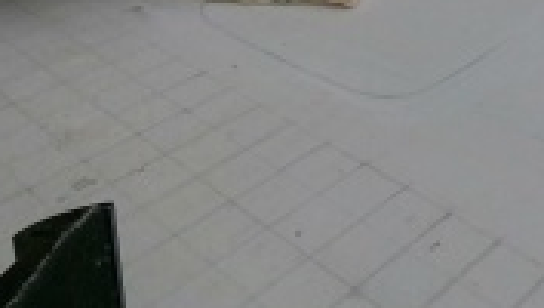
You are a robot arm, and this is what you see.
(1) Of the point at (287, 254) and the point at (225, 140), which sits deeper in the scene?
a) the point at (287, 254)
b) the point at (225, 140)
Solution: b
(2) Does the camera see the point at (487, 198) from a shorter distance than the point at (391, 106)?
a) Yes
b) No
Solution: a
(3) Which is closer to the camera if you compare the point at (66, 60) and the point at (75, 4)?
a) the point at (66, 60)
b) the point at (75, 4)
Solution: a
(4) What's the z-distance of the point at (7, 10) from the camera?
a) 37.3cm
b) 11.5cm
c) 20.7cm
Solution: a
